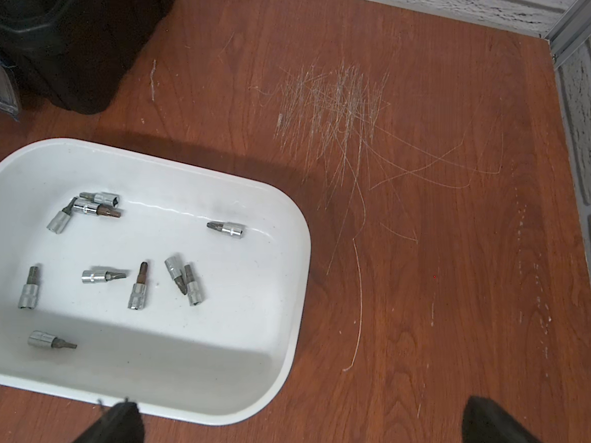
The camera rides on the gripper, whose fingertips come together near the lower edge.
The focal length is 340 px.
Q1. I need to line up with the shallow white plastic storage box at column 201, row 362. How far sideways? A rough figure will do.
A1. 3 inches left

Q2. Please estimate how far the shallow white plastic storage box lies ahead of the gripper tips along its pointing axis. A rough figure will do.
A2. Approximately 6 inches

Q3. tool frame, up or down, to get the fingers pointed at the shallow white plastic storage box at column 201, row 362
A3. Down

